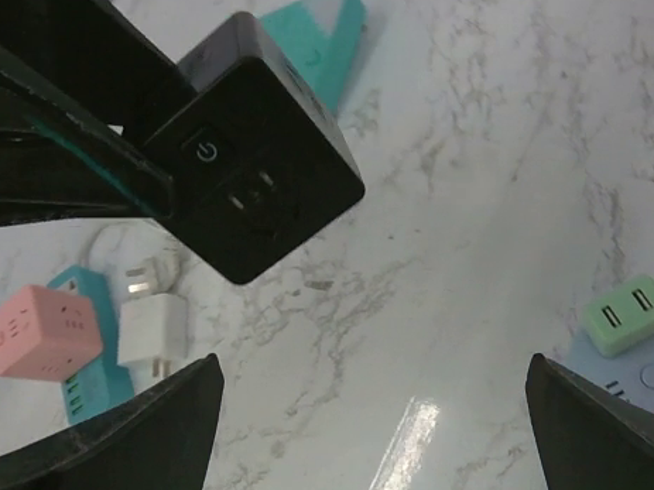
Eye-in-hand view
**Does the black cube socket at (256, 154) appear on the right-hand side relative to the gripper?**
No.

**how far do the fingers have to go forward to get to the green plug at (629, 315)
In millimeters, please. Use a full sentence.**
Depth-wise, along the approach, the green plug at (629, 315) lies in front of the fingers by 99 millimeters.

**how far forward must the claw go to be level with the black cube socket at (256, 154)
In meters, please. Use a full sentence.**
The along-axis distance from the fingertips to the black cube socket at (256, 154) works out to 0.060 meters.

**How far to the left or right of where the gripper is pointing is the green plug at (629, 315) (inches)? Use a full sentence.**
The side-to-side move that centers the gripper on the green plug at (629, 315) is 5.3 inches to the right.

